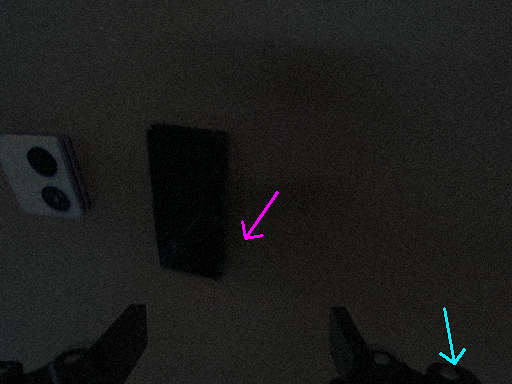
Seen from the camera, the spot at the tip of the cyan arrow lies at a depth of 33.3 cm.
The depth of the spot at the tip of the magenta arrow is 30.9 cm.
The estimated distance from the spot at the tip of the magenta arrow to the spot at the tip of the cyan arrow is 26.6 cm.
